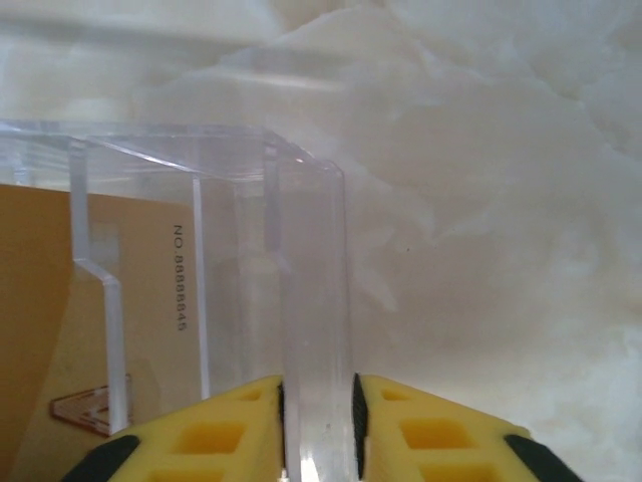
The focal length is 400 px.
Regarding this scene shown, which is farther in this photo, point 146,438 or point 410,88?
point 410,88

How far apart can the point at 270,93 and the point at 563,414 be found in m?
0.135

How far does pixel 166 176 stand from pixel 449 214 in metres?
0.087

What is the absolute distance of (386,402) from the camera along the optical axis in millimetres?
74

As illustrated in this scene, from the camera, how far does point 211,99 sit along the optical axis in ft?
0.388

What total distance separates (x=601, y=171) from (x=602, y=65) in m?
0.033

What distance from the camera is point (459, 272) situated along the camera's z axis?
12.2cm

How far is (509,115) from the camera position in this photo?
0.122 meters

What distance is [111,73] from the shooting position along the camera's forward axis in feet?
0.383

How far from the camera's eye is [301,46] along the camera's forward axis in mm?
119

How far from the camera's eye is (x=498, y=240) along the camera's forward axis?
0.122 meters

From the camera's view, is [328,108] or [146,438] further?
[328,108]

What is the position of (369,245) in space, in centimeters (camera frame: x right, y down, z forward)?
(1.5, 0.0, 12.1)

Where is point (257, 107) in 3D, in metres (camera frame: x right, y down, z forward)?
(-0.019, -0.041, 0.119)

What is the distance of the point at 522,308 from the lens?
0.123 metres

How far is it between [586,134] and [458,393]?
0.091 metres

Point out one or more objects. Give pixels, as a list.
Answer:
- orange-yellow card (40, 321)
- clear stand (316, 281)
